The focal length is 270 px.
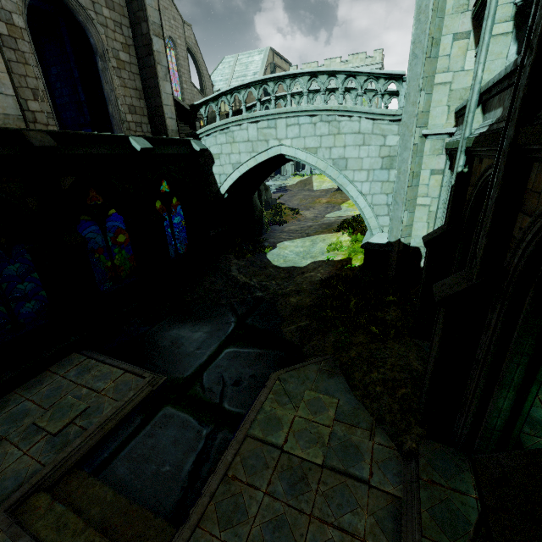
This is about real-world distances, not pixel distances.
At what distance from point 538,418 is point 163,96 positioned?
54.6ft

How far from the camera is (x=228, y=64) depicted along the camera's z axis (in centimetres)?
4759

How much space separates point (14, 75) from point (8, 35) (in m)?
1.09

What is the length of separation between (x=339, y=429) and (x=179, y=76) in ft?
139

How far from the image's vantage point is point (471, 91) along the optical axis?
586cm

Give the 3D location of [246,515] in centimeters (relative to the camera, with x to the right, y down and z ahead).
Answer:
(-39, 392, 434)

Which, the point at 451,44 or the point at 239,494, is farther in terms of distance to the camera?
the point at 451,44

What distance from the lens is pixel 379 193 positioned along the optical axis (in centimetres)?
1033

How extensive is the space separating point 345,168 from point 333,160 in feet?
1.81

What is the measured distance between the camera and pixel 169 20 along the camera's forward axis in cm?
3203

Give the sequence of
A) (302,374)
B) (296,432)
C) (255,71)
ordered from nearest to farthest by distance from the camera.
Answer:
(296,432)
(302,374)
(255,71)

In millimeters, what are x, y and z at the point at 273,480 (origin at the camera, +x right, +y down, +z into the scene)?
(37, 3698, 4781)

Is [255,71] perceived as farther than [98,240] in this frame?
Yes

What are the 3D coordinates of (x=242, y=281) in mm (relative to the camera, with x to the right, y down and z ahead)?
(-1296, 483, 12375)

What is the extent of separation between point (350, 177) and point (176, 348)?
29.1 feet

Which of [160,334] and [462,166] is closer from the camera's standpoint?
[462,166]

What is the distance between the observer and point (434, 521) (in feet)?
13.0

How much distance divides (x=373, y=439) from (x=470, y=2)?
11.4m

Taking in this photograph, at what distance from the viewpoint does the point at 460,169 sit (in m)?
6.09

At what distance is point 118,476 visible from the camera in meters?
5.25

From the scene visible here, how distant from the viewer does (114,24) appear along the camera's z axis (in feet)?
36.7

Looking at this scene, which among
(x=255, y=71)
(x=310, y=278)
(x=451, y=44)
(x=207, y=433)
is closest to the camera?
(x=207, y=433)

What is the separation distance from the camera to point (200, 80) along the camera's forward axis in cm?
3831
